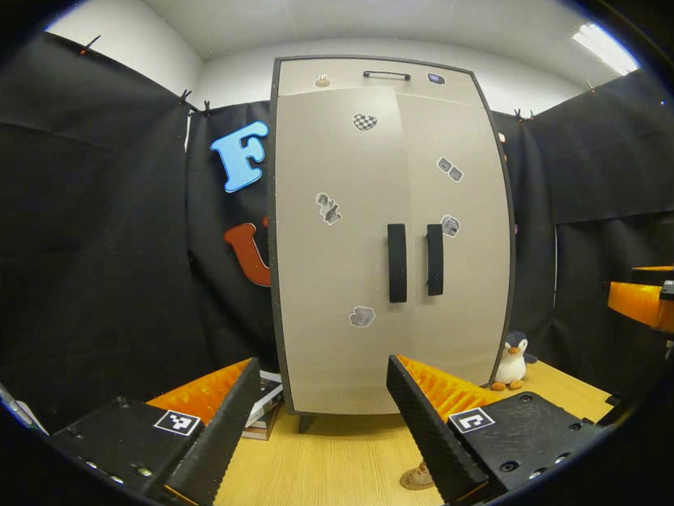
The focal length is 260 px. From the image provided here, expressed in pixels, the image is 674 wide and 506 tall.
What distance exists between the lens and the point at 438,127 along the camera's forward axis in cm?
44.8

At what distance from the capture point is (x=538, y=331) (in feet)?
3.31

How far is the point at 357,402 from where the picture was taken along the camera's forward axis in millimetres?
478

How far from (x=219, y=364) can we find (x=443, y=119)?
1.40 m

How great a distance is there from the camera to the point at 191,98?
86.3 centimetres

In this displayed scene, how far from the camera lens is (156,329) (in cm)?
72.5

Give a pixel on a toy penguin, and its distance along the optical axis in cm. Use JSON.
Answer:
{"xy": [511, 362], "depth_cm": 61.0}

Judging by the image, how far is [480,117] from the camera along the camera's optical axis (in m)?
0.45

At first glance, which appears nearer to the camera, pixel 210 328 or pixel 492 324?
pixel 492 324

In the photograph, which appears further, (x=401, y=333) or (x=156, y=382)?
(x=156, y=382)

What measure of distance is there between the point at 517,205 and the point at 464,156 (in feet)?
2.68

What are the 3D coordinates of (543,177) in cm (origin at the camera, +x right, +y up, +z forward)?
(104.9, 42.4, 94.7)

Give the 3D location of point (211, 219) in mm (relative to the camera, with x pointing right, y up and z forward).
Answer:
(-528, 157, 1006)

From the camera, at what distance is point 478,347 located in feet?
1.62

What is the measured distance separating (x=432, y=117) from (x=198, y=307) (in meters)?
1.18

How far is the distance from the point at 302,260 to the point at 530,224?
1.13m

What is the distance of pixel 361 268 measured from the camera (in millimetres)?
457

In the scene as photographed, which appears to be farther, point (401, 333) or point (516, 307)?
point (516, 307)
